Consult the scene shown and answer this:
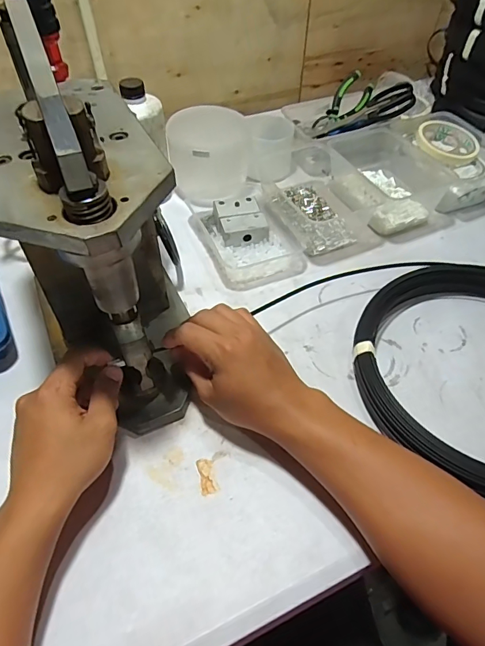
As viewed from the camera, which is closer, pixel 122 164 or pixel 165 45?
pixel 122 164

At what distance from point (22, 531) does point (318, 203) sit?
0.54 metres

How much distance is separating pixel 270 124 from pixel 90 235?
48.3 cm

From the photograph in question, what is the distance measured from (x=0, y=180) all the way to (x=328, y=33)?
88.2 centimetres

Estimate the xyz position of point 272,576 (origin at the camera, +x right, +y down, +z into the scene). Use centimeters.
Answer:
(2.4, 19.8, 33.2)

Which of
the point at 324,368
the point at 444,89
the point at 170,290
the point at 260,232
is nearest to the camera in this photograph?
the point at 324,368

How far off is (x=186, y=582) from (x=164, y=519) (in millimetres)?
53

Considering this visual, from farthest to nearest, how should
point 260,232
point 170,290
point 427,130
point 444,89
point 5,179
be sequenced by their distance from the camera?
point 444,89
point 427,130
point 260,232
point 170,290
point 5,179

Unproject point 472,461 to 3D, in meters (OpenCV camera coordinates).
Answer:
(0.196, 0.118, 0.362)

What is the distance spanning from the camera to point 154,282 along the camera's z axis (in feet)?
1.52

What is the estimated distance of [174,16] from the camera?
2.525 ft

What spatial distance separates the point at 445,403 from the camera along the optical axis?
43.4 cm

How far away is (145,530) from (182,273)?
31.5 cm

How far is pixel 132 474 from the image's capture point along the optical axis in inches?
15.21

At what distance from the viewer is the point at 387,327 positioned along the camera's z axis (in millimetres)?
502

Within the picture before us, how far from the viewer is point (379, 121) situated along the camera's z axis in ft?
2.21

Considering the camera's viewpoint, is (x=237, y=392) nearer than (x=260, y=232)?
Yes

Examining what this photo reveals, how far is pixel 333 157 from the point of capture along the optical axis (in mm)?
633

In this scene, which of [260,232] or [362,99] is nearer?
[260,232]

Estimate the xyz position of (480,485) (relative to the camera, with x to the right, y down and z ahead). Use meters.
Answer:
(0.200, 0.136, 0.356)

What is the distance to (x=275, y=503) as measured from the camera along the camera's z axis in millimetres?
369

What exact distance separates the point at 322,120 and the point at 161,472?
2.063 feet

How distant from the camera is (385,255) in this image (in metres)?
0.59
